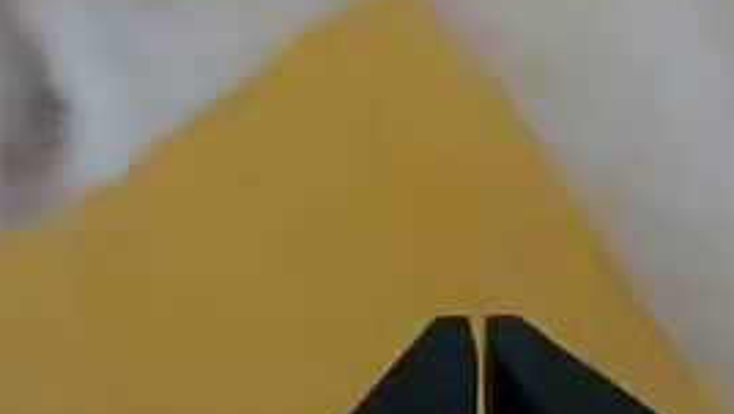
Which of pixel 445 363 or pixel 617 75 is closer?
pixel 445 363

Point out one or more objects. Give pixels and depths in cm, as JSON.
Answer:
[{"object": "napkin", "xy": [198, 308], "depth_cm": 18.7}]

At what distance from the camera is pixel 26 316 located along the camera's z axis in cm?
19.3

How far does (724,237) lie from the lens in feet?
0.575

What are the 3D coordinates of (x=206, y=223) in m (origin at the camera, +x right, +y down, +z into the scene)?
(-0.034, 0.003, 0.192)

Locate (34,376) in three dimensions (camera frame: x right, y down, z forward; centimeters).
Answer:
(-7.0, 3.6, 18.9)

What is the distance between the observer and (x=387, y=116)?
0.191m

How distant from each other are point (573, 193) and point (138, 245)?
93mm

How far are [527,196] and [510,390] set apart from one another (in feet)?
0.326

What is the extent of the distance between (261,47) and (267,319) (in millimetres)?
62

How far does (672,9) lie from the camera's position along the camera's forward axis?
18.8 cm

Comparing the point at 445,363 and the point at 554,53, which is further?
the point at 554,53

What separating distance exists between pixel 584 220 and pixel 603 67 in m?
0.034

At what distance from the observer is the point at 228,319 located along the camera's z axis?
0.606 feet

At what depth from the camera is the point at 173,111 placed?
0.201m

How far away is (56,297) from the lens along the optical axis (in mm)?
193

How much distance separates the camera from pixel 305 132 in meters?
0.193
